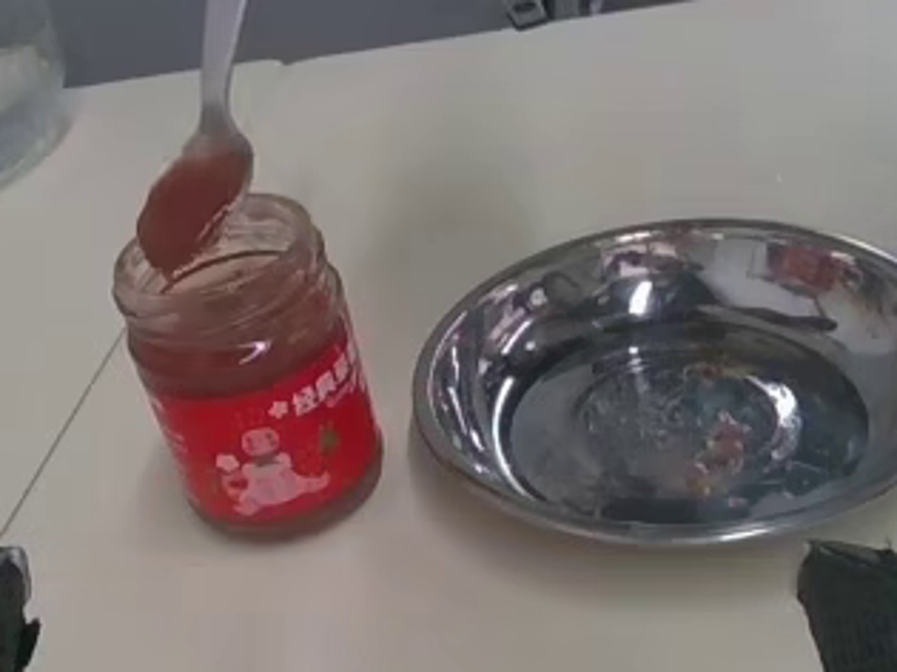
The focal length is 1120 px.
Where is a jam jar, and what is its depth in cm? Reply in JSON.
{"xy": [240, 340], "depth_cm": 27.7}
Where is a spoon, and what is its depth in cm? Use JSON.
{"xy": [200, 189], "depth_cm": 27.3}
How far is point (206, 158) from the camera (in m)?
0.273
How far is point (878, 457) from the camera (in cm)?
26.4
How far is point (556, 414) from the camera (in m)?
0.317
